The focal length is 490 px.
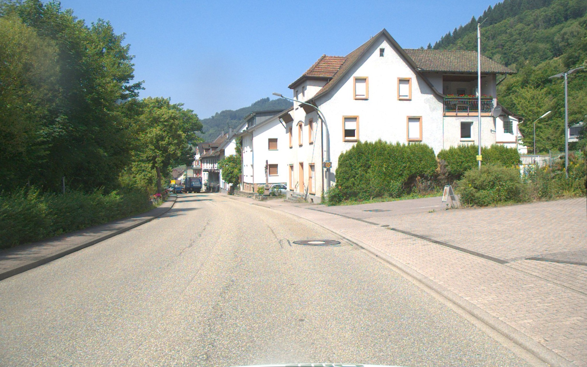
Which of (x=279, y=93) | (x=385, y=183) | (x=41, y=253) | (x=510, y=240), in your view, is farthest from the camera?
(x=279, y=93)

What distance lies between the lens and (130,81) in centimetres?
3136

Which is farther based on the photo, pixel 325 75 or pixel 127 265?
pixel 325 75

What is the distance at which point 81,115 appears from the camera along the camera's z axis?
21.6 meters

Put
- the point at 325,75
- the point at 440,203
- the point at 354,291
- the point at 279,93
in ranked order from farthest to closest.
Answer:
the point at 325,75 > the point at 279,93 > the point at 440,203 > the point at 354,291

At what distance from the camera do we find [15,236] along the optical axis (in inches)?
490

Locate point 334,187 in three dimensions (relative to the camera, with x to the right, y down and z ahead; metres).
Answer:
(2.25, 0.44, 31.03)

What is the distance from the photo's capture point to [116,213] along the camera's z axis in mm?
21856

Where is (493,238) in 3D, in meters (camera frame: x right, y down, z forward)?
(4.37, 1.24, 11.08)

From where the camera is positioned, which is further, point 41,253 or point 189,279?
point 41,253

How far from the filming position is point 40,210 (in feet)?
44.0

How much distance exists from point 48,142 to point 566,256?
18900 mm

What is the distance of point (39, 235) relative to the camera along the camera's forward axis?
44.3 ft

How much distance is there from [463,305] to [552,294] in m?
1.08

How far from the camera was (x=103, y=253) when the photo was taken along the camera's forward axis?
11.9 metres

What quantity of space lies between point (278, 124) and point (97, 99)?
3820cm

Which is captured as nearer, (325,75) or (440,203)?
(440,203)

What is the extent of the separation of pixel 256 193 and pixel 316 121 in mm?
25061

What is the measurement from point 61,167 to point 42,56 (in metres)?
5.35

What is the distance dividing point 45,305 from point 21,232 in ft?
23.7

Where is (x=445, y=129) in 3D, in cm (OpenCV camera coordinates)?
(1123, -370, 3763)

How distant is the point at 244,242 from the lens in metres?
13.0

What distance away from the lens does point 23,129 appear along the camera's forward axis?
47.7 ft
